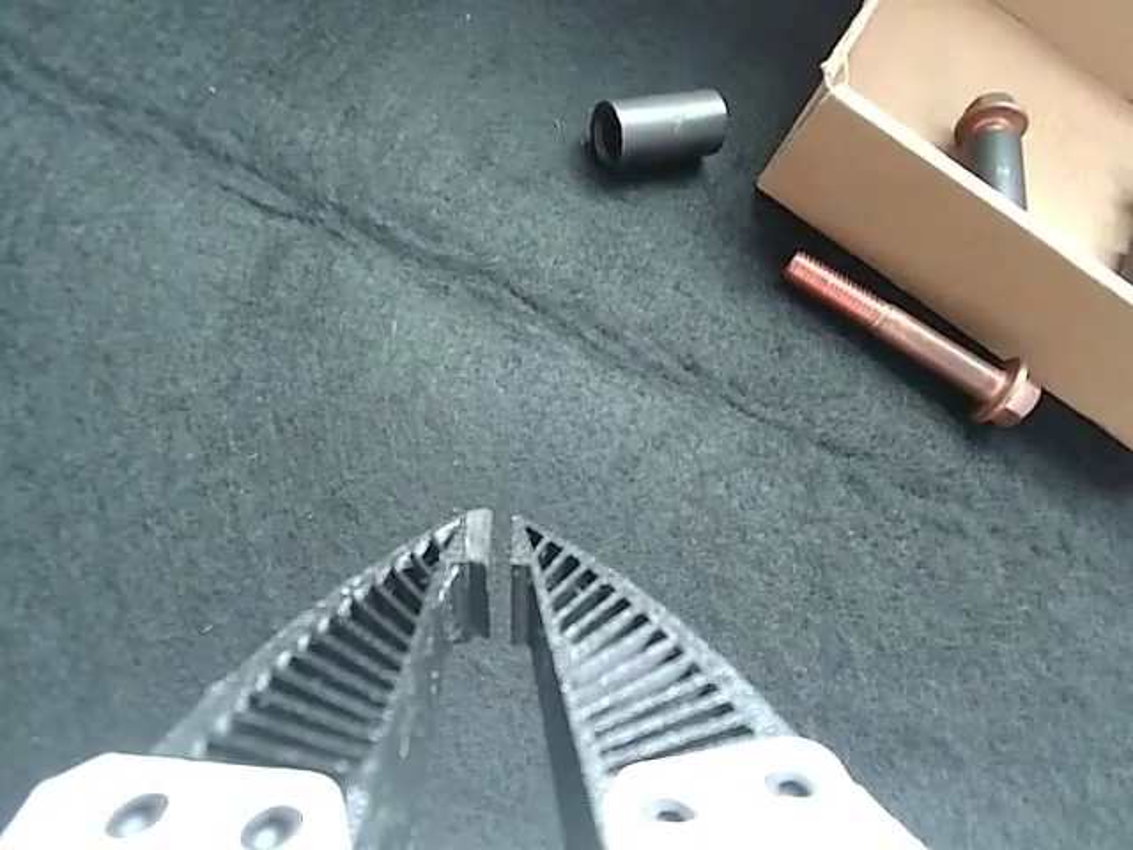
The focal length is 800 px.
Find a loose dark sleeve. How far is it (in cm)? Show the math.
Pixel: (659, 128)
Edge pixels: (589, 139), (726, 124)
Size in the image = sqrt((726 - 589)^2 + (139 - 124)^2) = 138 px
Real size ≈ 3.9 cm
Depth = focal length * real size / size in the image = 800 * 3.9 / 138 = 22.6 cm
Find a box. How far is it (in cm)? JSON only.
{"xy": [937, 206], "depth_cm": 21.1}
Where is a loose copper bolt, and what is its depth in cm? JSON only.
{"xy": [912, 335], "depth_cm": 22.7}
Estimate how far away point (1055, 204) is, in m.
0.27
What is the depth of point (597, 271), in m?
0.22
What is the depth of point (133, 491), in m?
0.17
